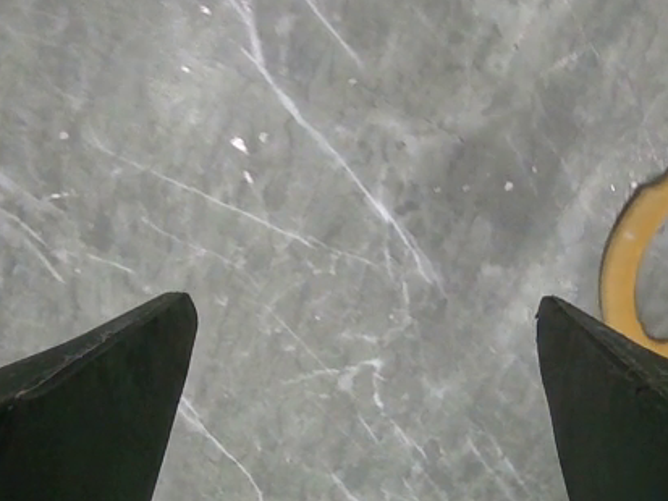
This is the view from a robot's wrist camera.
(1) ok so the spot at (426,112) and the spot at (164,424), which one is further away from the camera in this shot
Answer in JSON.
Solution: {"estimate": "spot at (426,112)"}
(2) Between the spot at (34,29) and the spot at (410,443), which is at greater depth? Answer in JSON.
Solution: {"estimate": "spot at (410,443)"}
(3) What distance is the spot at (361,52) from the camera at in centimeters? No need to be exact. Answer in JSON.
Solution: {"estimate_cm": 22}
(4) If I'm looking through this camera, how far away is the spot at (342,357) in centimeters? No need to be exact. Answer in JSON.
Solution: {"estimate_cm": 27}
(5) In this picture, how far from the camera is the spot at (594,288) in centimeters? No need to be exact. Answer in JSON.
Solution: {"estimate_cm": 24}
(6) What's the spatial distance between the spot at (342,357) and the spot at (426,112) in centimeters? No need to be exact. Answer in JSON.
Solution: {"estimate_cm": 11}
